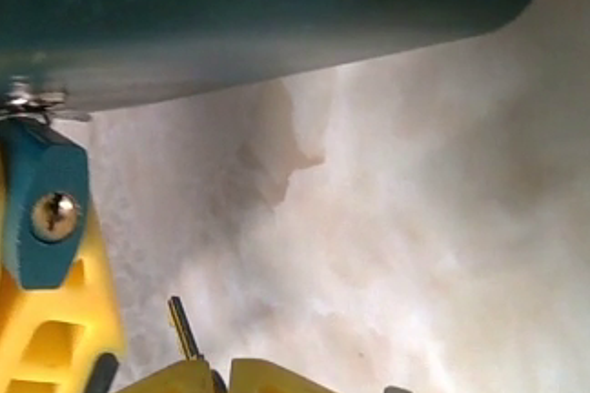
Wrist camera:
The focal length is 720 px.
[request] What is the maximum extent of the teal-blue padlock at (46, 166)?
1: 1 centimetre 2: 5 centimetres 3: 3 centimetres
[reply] 3
